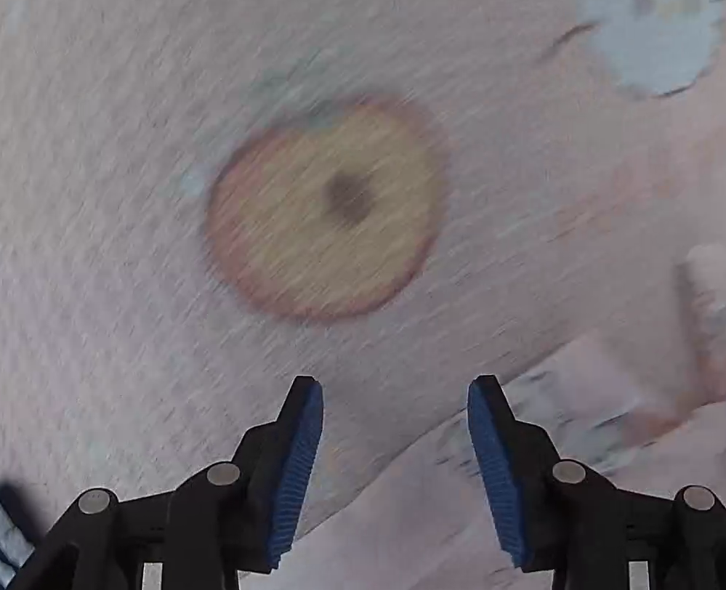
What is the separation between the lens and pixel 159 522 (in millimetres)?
66

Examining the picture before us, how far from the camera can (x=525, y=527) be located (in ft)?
0.206

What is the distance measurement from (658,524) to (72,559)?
101 millimetres

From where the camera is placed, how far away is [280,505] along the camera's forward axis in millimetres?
72

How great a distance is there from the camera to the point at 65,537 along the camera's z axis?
5.5 centimetres

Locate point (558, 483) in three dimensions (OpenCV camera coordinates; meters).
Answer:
(0.033, 0.033, 0.067)

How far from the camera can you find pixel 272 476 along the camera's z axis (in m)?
0.075

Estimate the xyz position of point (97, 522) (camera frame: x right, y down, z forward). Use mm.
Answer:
(-47, 40, 60)

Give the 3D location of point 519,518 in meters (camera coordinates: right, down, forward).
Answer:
(0.026, 0.038, 0.065)

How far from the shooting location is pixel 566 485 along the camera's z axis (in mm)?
66

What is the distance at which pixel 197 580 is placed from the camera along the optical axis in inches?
1.97

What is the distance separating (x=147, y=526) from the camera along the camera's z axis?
6.4 cm

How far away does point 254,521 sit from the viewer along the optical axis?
0.217 ft
